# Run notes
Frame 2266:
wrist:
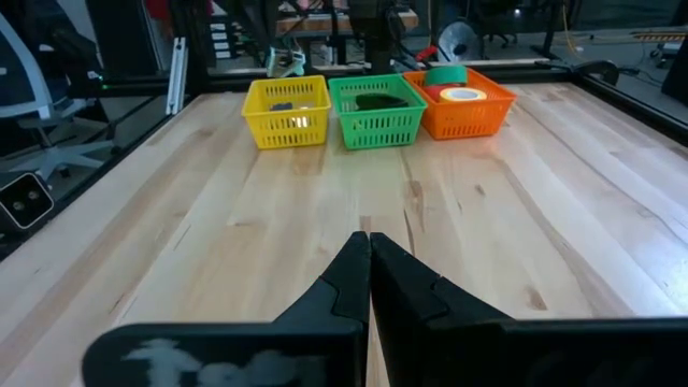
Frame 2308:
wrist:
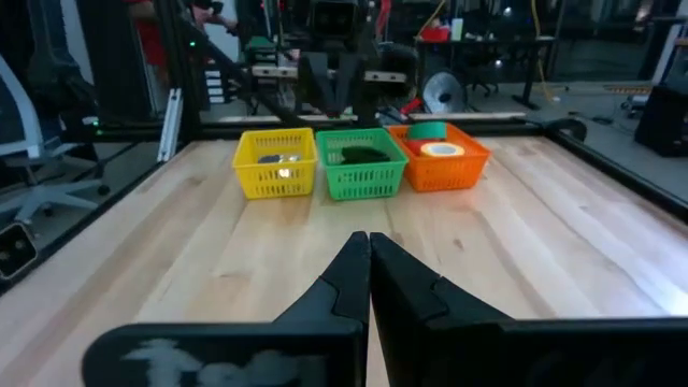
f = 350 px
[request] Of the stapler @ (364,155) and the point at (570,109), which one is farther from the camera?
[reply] The point at (570,109) is the more distant one.
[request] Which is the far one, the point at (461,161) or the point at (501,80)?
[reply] The point at (501,80), by depth.
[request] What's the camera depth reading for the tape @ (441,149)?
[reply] It's roughly 497 mm from the lens.
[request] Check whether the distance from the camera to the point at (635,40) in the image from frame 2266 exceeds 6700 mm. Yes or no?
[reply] No
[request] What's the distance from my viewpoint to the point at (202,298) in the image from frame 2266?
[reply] About 262 mm.
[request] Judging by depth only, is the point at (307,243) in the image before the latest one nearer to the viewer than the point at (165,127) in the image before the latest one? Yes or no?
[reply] Yes
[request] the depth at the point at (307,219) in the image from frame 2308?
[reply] I'd say 432 mm.
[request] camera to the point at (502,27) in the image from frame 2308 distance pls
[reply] Approximately 3833 mm.
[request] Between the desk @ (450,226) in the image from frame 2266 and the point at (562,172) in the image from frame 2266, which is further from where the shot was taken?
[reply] The point at (562,172) in the image from frame 2266 is farther.
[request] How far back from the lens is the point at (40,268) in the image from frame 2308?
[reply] Roughly 354 mm.
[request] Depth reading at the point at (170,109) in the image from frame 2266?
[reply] About 603 mm.
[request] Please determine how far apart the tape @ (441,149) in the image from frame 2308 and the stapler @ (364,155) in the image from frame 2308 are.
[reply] About 111 mm.
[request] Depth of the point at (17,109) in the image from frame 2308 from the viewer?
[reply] It's roughly 1707 mm from the lens.
